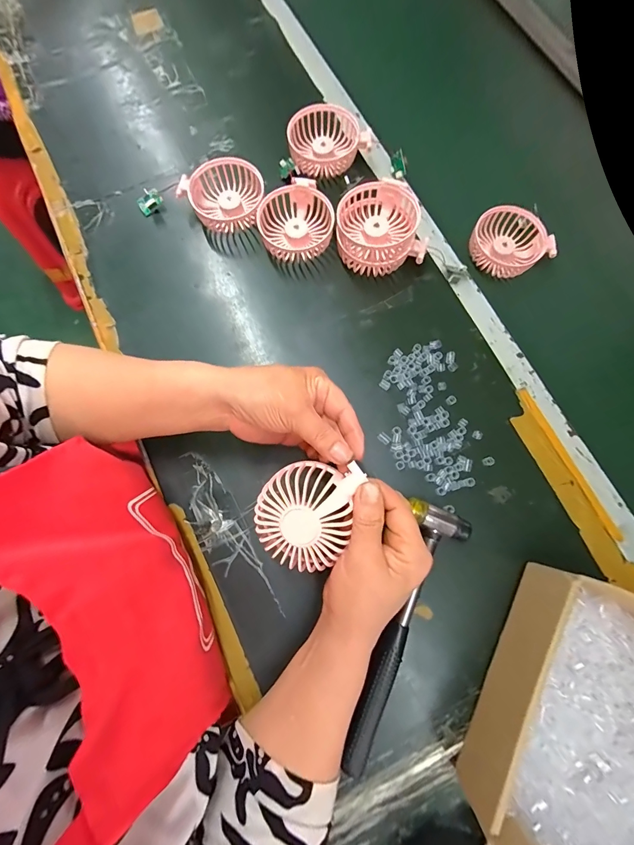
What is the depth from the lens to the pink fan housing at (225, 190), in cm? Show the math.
Edge pixels: (176, 193), (264, 193)
True span across the view ≈ 11.0 cm
Apparent span = 264 − 176 = 88 px
Focal length ≈ 340 px
Distance from the camera = focal length × true span ÷ apparent span = 340 × 11.0 ÷ 88 = 42.5 cm
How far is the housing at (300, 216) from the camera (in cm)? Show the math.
Edge pixels: (299, 179), (299, 262)
True span across the view ≈ 10.2 cm
Apparent span = 262 − 179 = 83 px
Distance from the camera = focal length × true span ÷ apparent span = 340 × 10.2 ÷ 83 = 41.8 cm
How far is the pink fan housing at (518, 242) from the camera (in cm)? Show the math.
Edge pixels: (468, 244), (556, 244)
True span across the view ≈ 11.3 cm
Apparent span = 556 − 468 = 88 px
Distance from the camera = focal length × true span ÷ apparent span = 340 × 11.3 ÷ 88 = 43.7 cm
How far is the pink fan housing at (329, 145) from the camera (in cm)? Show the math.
Edge pixels: (286, 140), (372, 140)
True span across the view ≈ 11.3 cm
Apparent span = 372 − 286 = 86 px
Distance from the camera = focal length × true span ÷ apparent span = 340 × 11.3 ÷ 86 = 44.7 cm
